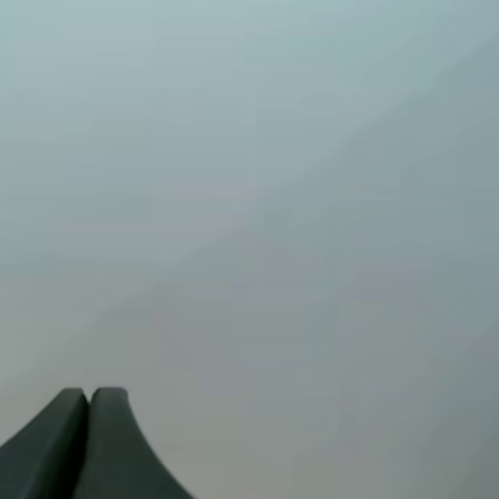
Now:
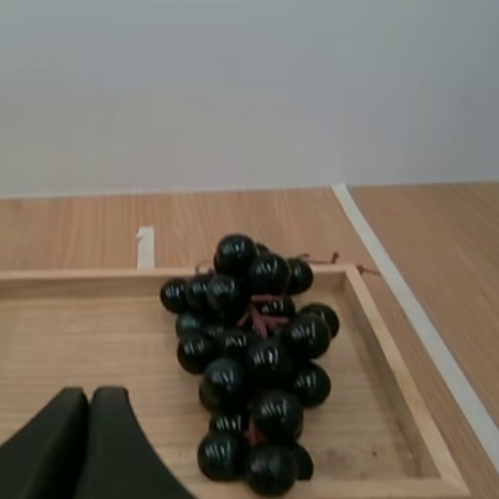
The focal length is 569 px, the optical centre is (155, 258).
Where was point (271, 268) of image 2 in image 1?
out of view
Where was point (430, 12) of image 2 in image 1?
[448, 407]
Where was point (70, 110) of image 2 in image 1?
[171, 446]
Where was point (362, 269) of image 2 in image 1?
out of view
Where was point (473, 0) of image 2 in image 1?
[480, 402]
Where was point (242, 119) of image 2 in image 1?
[301, 465]
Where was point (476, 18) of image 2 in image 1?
[484, 414]
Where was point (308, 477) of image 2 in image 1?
out of view
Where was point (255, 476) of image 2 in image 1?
out of view
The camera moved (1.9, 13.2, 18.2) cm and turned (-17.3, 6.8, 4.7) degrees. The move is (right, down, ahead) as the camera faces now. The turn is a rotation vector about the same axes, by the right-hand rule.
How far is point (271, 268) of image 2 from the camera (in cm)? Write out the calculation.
Same point in image 1: out of view, so can't triangulate
Estimated depth ~ 27.6 cm
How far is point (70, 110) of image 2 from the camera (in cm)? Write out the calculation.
Same point in image 1: (171, 446)
Lens distortion: small
Corrected for the turn = (171, 446) rotated by (17.3, -6.8, -4.7) degrees = (112, 269)
Shift in y = 269 - 110 = 159 px
Pixels from centre = 269 - 258 = 11 px
Depth = (focal length * move down - pixels from centre * move ahead) / shift = (569 * 13.2 - 11 * 18.2) / 159 = (7510.8 - 200.2) / 159 = 7310.6 / 159 = 46.0 cm
